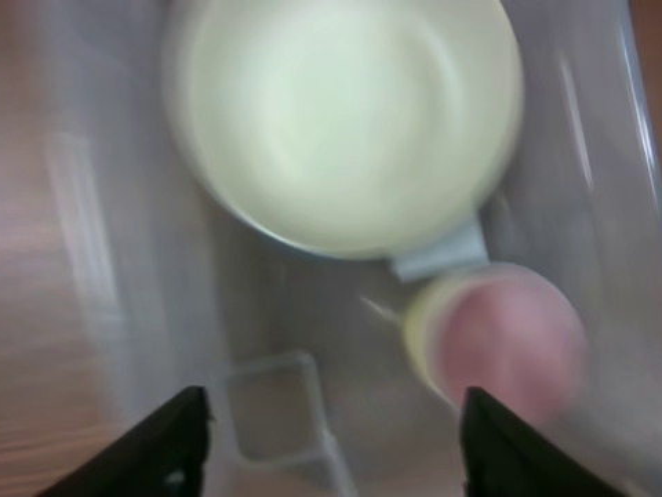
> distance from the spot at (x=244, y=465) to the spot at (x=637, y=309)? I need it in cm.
~33.0 cm
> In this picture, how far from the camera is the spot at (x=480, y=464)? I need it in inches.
~3.3 in
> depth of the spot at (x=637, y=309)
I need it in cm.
~35.0 cm
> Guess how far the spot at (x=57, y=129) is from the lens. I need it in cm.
~33.2 cm
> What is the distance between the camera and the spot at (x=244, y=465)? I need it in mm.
~333 mm
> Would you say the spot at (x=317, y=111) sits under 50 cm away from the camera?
yes
